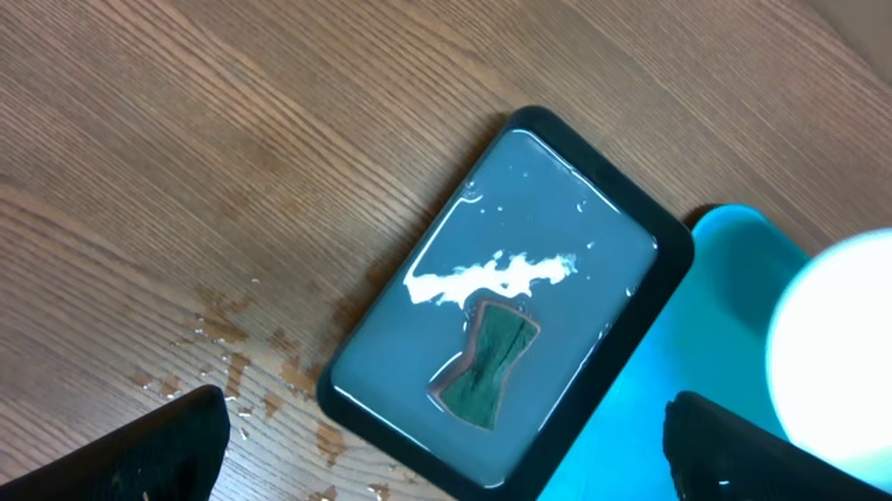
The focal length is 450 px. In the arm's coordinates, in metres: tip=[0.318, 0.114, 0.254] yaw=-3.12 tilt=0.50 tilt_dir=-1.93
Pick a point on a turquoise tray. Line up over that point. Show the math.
Turquoise tray: at (698, 354)
Spot straight below the gripper: (379, 296)
Error right in the picture ~ 0.282 m
Error up in the picture ~ -0.053 m
Picture right, in the arm's axes = (cos(yaw), sin(yaw)) = (cos(-3.12), sin(-3.12)) = (-1.000, -0.022)
Picture up, in the arm's axes = (-sin(yaw), cos(yaw)) = (0.022, -1.000)
Move = error right * picture right + error up * picture up = 0.282 * (-1.000, -0.022) + (-0.053) * (0.022, -1.000) = (-0.283, 0.047) m
Target = tip + move = (0.318, 0.114) + (-0.283, 0.047) = (0.035, 0.161) m
Length of the move = sqrt((-0.283)**2 + 0.047**2) = 0.287 m
Lined up before the move (within 0.02 m)? 0.287 >= 0.02, so no
